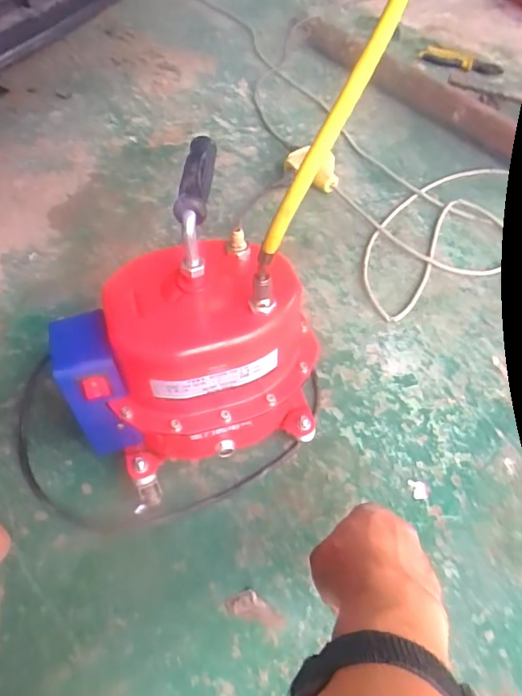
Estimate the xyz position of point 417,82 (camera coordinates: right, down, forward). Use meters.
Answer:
(0.307, -0.522, 1.002)

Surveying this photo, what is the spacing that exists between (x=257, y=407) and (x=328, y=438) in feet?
0.52

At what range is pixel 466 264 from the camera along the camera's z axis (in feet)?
2.45

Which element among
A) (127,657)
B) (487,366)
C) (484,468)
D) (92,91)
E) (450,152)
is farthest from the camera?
(92,91)

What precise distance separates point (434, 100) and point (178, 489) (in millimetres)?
874

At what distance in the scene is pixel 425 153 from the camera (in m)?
0.91

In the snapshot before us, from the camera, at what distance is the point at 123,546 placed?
48.4cm

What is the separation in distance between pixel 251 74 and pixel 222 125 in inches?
8.99

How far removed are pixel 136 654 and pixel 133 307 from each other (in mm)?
296

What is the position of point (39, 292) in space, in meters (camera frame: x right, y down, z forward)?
(-0.303, -0.076, 0.698)

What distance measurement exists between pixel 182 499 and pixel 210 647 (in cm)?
13.4

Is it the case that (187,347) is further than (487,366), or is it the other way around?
(487,366)

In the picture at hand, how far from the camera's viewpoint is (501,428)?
574mm

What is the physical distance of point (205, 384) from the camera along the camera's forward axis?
1.339 feet

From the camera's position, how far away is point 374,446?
561 mm

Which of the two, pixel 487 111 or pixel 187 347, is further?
pixel 487 111

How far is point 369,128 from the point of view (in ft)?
3.57

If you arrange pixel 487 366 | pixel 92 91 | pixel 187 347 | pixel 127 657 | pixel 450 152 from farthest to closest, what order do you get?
pixel 92 91 > pixel 450 152 > pixel 487 366 > pixel 127 657 > pixel 187 347

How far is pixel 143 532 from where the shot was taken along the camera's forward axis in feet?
1.62

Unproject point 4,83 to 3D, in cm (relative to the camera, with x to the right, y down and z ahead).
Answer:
(-50.2, -51.8, 99.6)

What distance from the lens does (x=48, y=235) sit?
0.77 meters

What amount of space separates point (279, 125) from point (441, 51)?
513 millimetres

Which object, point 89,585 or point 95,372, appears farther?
point 89,585
